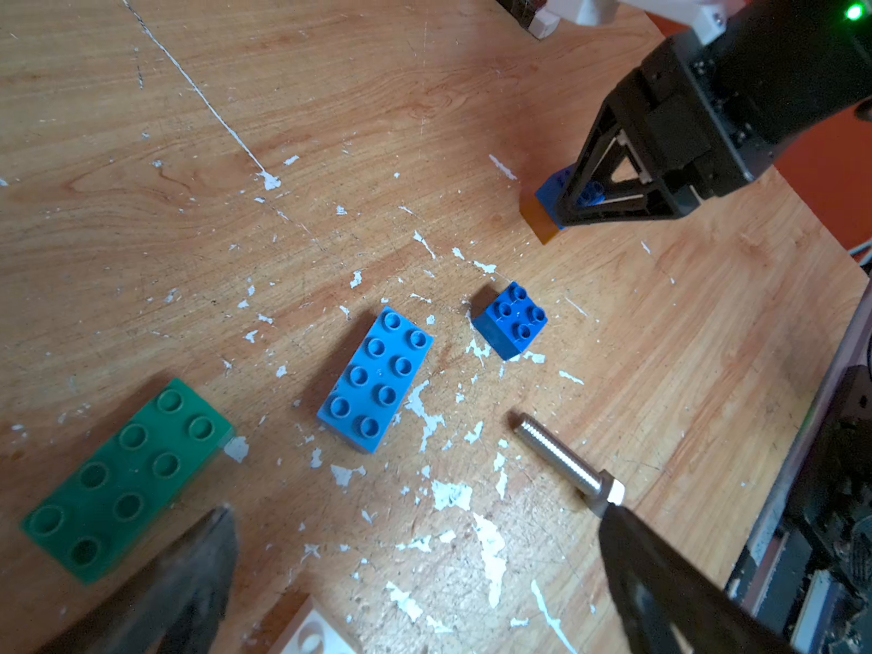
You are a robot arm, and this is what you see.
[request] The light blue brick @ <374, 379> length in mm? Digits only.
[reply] 65
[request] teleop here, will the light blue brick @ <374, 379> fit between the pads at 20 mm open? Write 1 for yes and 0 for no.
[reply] 0
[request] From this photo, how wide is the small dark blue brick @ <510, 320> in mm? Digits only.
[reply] 37
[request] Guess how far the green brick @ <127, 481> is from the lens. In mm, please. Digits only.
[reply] 140
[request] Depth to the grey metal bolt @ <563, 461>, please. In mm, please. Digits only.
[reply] 205
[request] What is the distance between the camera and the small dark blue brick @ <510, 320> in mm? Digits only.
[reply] 220
